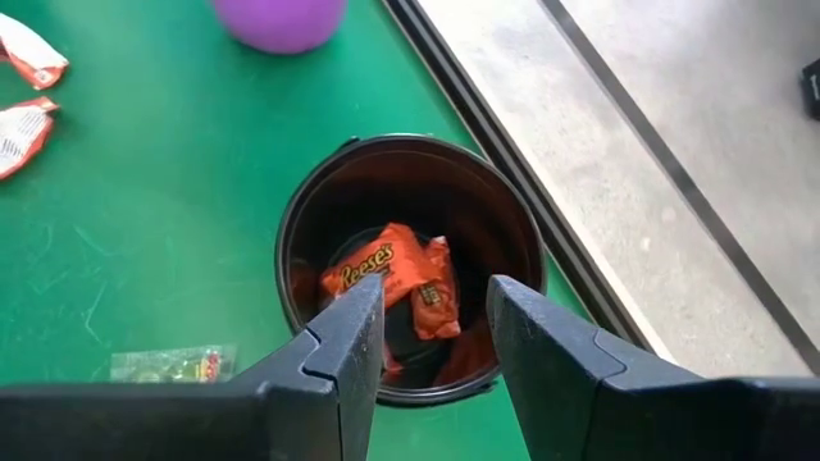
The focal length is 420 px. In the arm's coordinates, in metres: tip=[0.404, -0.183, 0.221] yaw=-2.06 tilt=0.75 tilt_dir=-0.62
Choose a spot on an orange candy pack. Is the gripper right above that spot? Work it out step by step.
Orange candy pack: pixel (433, 295)
Going straight down, the gripper lands at: (387, 360)
Offset right in the image: about 0.032 m
Offset up in the image: about 0.045 m
Image right, in the arm's axes = (cos(yaw), sin(yaw)) = (cos(-2.06), sin(-2.06)) = (-0.470, -0.883)
Image up, in the arm's axes = (-sin(yaw), cos(yaw)) = (0.883, -0.470)
Move = offset right * image right + offset up * image up = 0.032 * (-0.470, -0.883) + 0.045 * (0.883, -0.470) = (0.025, -0.049) m
Goal = tip + move = (0.404, -0.183) + (0.025, -0.049) = (0.429, -0.232) m
Distance to move = sqrt(0.025^2 + (-0.049)^2) = 0.055 m
Lined up (within 0.02 m)? 0.055 >= 0.02, so no
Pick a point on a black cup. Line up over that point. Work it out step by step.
Black cup: pixel (405, 179)
Going straight down, the gripper lands at: (387, 360)
Offset right in the image: about 0.004 m
Offset up in the image: about 0.112 m
Image right, in the arm's axes = (cos(yaw), sin(yaw)) = (cos(-2.06), sin(-2.06)) = (-0.470, -0.883)
Image up, in the arm's axes = (-sin(yaw), cos(yaw)) = (0.883, -0.470)
Move = offset right * image right + offset up * image up = 0.004 * (-0.470, -0.883) + 0.112 * (0.883, -0.470) = (0.097, -0.056) m
Goal = tip + move = (0.404, -0.183) + (0.097, -0.056) = (0.501, -0.239) m
Distance to move = sqrt(0.097^2 + (-0.056)^2) = 0.112 m
Lined up before the move (within 0.02 m)? 0.112 >= 0.02, so no
